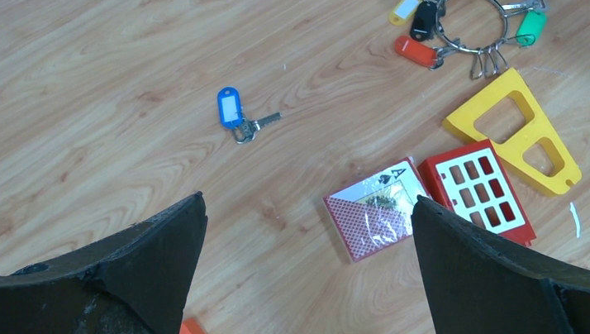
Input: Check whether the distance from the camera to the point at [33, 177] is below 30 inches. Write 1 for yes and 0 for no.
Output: 1
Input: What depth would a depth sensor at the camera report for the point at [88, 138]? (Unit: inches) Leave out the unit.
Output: 14.7
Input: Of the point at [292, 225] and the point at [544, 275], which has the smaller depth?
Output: point at [544, 275]
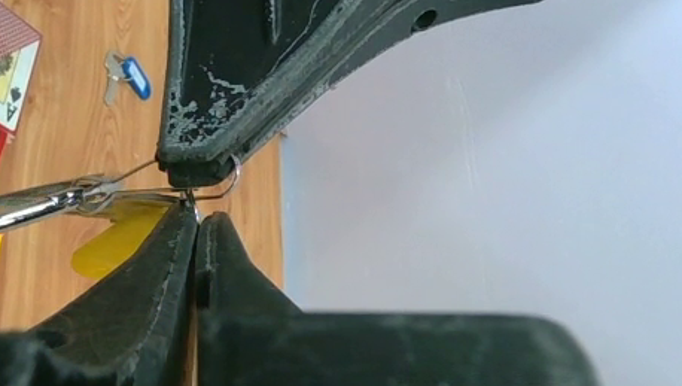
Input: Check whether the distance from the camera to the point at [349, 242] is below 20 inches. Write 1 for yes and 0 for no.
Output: 0
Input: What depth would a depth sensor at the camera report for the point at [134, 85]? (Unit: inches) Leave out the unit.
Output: 22.7
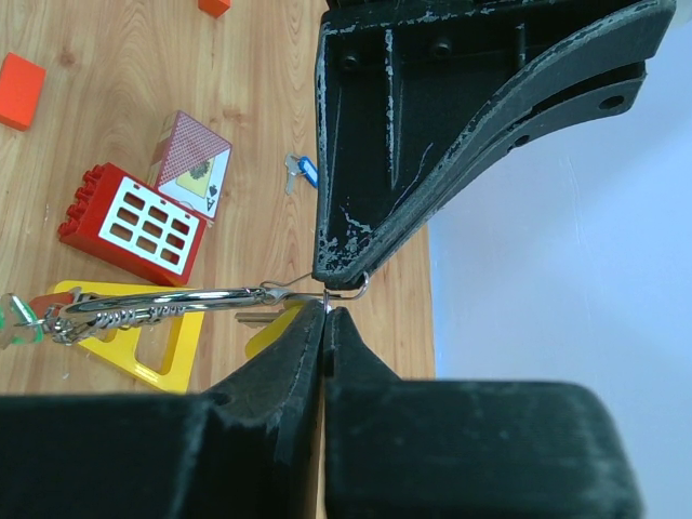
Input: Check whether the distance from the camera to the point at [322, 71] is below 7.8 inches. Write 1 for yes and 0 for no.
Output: 1
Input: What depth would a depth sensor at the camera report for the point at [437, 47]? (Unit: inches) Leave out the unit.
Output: 5.5
